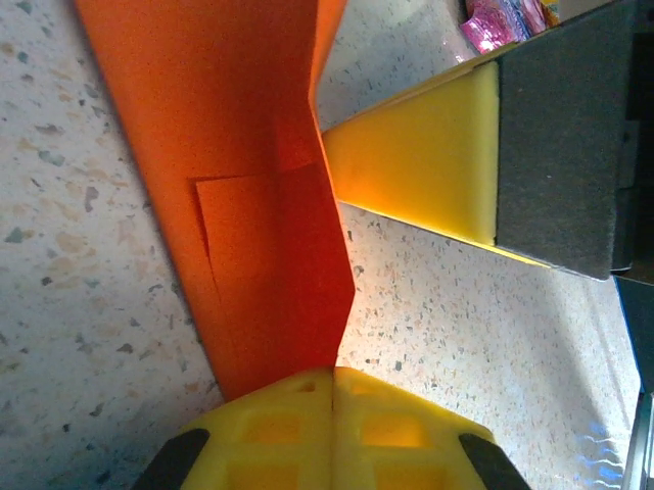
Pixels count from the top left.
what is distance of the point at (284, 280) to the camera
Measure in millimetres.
99 mm, roughly.
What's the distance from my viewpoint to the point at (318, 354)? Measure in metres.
The depth is 0.100 m.
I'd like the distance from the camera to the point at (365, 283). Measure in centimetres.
The depth is 13.3 cm.
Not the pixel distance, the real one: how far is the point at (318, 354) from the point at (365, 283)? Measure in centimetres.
Looks like 3.9 cm.
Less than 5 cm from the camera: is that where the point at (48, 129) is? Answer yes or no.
no
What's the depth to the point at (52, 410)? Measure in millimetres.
Depth: 65 mm.
